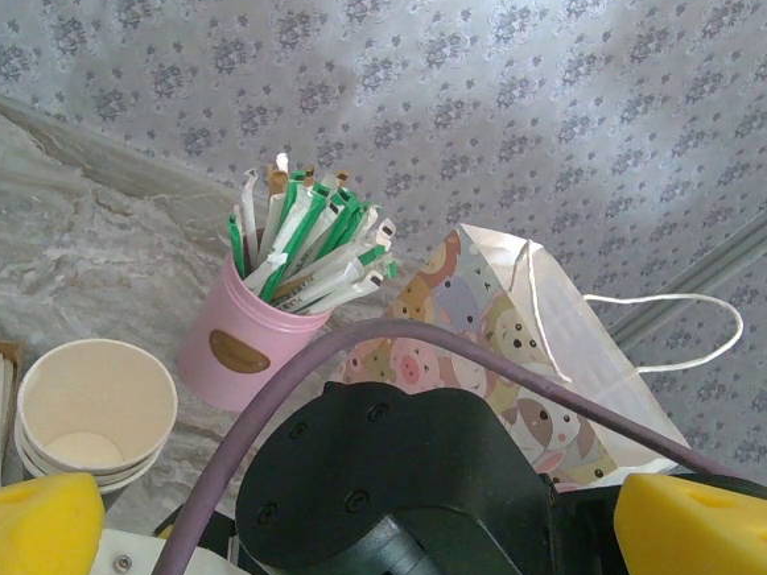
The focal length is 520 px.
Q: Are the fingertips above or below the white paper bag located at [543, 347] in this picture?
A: In the picture, the fingertips are below the white paper bag located at [543, 347].
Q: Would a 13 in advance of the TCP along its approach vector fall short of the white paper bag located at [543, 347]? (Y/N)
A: N
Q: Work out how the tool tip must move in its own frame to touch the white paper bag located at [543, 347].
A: Move 4.9 in right, 4.0 in down and 9.3 in forward.
